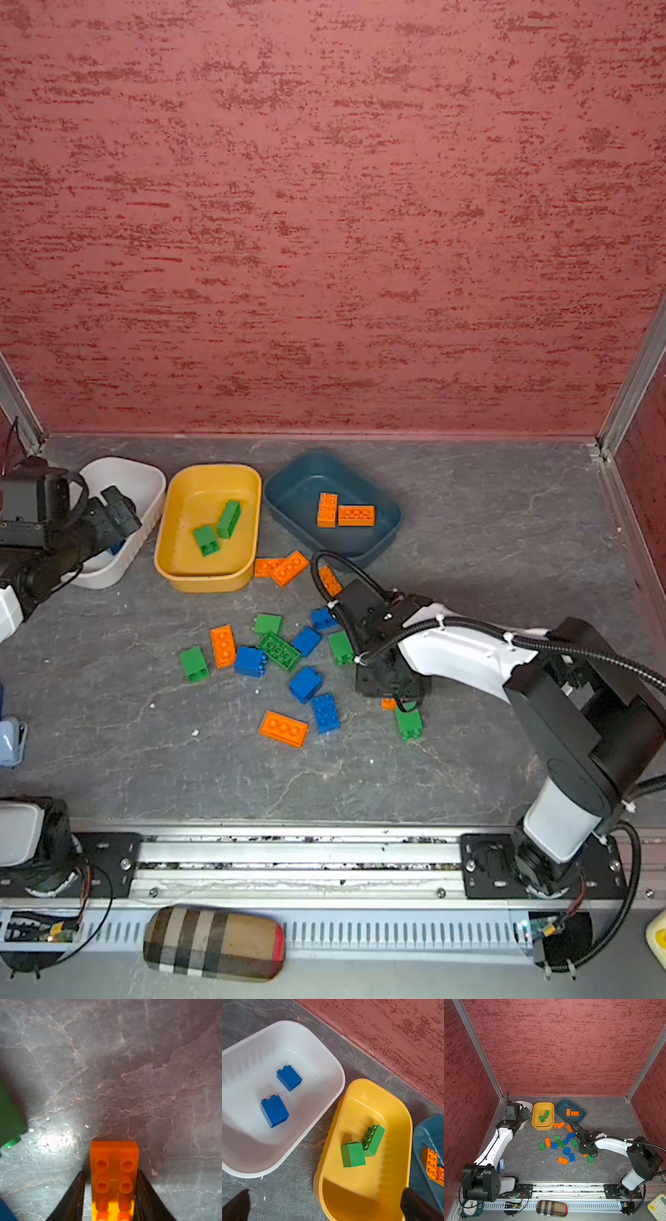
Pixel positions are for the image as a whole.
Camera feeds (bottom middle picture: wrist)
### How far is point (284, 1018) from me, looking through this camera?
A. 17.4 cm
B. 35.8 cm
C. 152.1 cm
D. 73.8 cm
B

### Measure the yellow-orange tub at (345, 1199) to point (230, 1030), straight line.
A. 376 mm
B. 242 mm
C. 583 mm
A

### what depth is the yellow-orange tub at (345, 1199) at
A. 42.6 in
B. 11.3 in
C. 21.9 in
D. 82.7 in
B

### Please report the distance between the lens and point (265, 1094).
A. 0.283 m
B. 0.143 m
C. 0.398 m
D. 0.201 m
A

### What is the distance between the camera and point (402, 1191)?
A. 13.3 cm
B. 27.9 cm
B

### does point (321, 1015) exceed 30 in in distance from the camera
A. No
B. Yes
A

